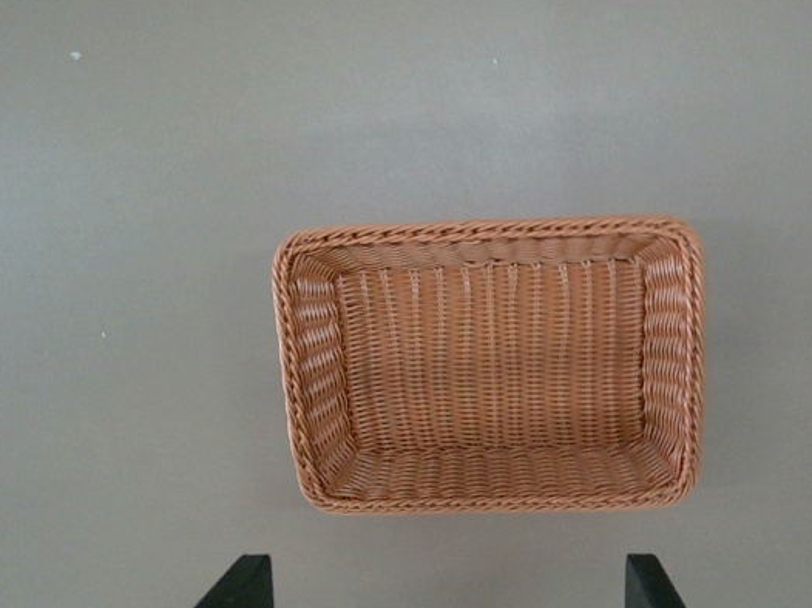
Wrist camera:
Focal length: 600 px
Along the gripper's pointing direction, would the brown basket at (474, 364) lie beyond a 20 inches advance? Write 1 for yes and 0 for no.
0
I'm the arm. In my wrist camera, how far is the brown basket at (474, 364) above or below where I'm pointing?
0.3 inches up
